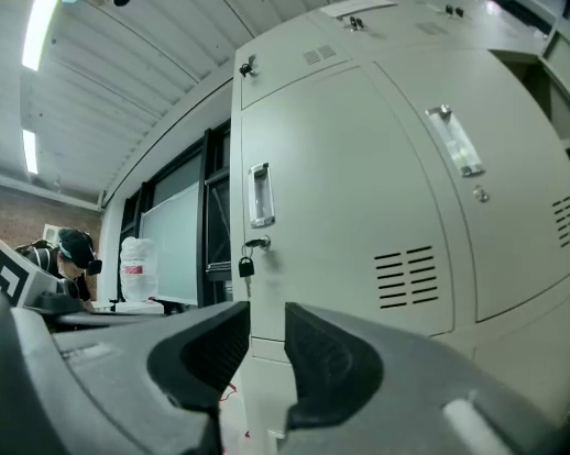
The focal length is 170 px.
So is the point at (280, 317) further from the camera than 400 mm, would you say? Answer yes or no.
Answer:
no
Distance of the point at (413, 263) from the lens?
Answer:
The camera is 160 mm from the point at (413, 263).
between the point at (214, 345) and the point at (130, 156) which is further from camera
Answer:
I'd go with the point at (130, 156).
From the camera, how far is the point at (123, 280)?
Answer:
Somewhere near 843 mm.
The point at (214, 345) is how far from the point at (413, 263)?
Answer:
Close to 198 mm.
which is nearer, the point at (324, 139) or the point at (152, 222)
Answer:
It looks like the point at (324, 139) is nearer.
